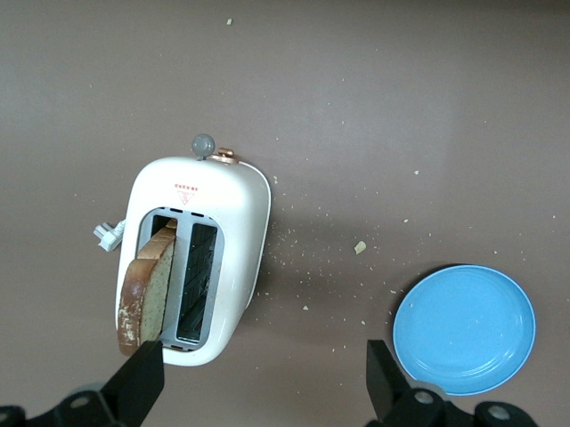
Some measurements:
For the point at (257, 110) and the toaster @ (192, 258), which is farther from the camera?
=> point at (257, 110)
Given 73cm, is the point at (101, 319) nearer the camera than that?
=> yes
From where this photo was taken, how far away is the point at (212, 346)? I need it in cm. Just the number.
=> 36.2
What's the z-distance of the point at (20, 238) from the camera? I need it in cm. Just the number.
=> 53.0
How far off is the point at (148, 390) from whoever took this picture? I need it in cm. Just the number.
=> 13.5
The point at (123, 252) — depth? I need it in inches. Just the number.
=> 14.0
